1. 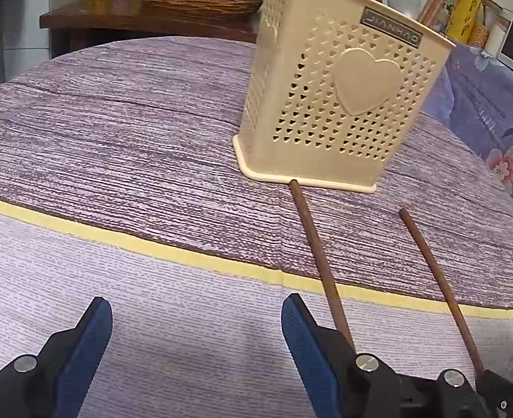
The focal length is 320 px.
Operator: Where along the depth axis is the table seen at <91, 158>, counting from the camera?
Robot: 21.3 centimeters
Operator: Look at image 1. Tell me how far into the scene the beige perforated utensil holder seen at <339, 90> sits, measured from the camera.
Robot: 20.4 centimeters
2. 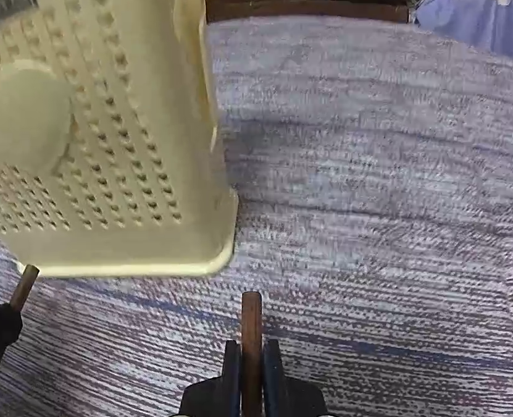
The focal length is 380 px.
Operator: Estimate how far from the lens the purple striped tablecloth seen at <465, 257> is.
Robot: 16.8 centimeters
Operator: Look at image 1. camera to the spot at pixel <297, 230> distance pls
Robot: 21.9 centimeters
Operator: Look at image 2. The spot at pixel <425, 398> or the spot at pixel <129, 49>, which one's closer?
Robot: The spot at pixel <129, 49>
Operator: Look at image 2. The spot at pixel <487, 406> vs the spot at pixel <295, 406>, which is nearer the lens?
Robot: The spot at pixel <295, 406>
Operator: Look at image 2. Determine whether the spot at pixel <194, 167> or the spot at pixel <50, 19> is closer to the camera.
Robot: The spot at pixel <50, 19>
